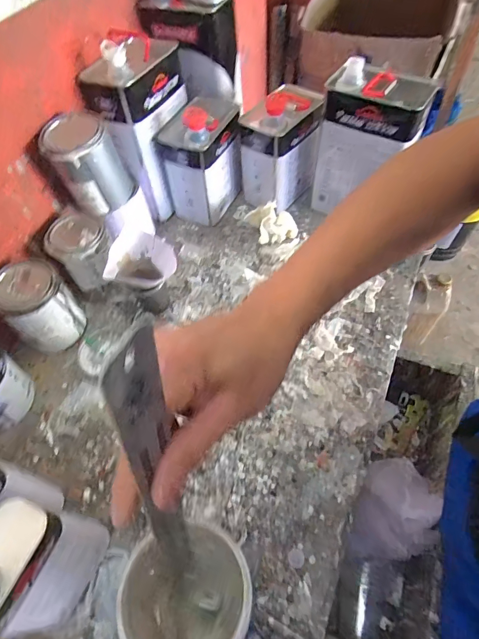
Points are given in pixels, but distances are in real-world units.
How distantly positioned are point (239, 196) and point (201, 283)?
9.72 inches

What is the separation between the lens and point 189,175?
77.0 centimetres

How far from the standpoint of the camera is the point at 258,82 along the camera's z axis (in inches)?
41.42

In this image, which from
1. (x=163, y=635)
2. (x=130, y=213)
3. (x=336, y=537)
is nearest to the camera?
(x=163, y=635)

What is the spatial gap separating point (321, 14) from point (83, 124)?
1.197 meters

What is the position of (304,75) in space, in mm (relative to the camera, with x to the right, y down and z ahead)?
(185, -695, 1112)

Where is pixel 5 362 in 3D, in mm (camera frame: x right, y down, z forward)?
(-353, 64, 592)

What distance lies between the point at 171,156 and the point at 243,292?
296 mm

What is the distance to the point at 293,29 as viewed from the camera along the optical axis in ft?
3.268

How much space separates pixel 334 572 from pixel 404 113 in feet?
2.233

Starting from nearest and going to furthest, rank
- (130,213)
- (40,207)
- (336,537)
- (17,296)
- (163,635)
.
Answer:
(163,635), (336,537), (17,296), (40,207), (130,213)

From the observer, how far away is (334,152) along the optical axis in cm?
74.2

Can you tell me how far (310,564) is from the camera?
50.4cm

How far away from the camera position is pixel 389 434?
800mm

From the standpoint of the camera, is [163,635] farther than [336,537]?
No

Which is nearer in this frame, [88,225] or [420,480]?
[420,480]

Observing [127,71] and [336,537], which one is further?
[127,71]

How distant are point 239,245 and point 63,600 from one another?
621 millimetres

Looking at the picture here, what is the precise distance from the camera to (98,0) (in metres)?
0.669

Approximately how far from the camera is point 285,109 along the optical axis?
0.746 m

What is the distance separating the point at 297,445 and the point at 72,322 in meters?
0.420

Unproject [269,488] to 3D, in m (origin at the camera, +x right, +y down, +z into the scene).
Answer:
(0.041, 0.233, 0.546)

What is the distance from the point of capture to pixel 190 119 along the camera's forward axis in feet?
2.326
